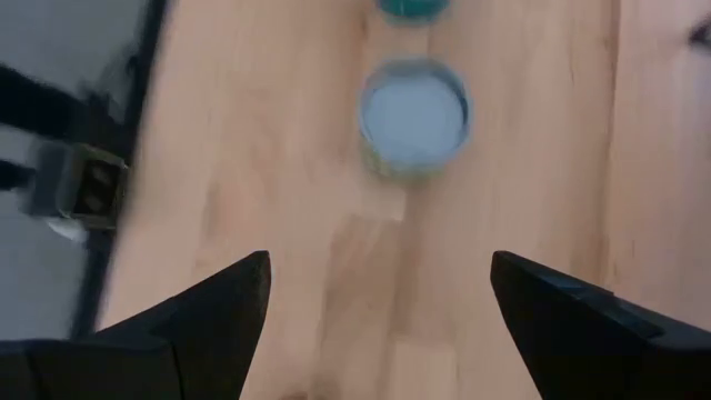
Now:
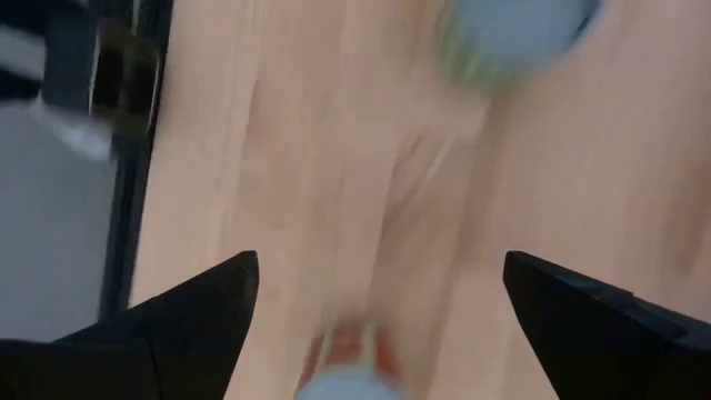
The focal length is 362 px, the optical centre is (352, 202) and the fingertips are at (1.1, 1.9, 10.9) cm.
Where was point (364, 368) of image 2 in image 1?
out of view
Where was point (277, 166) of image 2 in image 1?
[230, 252]
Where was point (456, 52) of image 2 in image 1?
[370, 160]
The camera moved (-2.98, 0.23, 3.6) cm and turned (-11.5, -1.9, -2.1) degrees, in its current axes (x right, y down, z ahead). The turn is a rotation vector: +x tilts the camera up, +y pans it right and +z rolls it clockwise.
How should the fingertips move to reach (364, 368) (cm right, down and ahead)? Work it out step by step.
Same point in image 1: out of view, so can't triangulate
Estimated depth ≈ 17.8 cm
Right of the camera = (x - centre x) · depth / focal length = (364 - 352) · 17.8 / 362 = 0.6 cm
Down from the camera = (y - centre y) · depth / focal length = (368 - 202) · 17.8 / 362 = 8.2 cm
From the fingertips = (right, down, depth) - fingertips = (0.6, 8.2, 17.8) - (1.1, 1.9, 10.9) = (-0.5, 6.3, 6.9) cm
Would the fingertips close on that exact spot? no
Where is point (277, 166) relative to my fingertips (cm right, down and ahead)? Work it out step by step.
Same point in image 1: (230, 252)
Lens distortion: small
With the camera's turn undone = (230, 252) rotated by (11.5, 1.9, 2.1) degrees = (244, 175)
Disparity in x = 244 - 277 = -33 px
Pixels from centre = 244 - 352 = -108 px
Depth = (focal length · move right - pixels from centre · move ahead) / disparity = (362 · (-2.98) - (-108) · 3.6) / (-33) = (-1078.76 - (-388.8)) / (-33) = -689.96 / (-33) = 20.9 cm
Right of the camera = (x - centre x) · depth / focal length = (277 - 352) · 20.9 / 362 = -4.3 cm
Down from the camera = (y - centre y) · depth / focal length = (166 - 202) · 20.9 / 362 = -2.1 cm
From the fingertips = (right, down, depth) - fingertips = (-4.3, -2.1, 20.9) - (1.1, 1.9, 10.9) = (-5.4, -4.0, 10.0) cm
Would the fingertips close on that exact spot? no
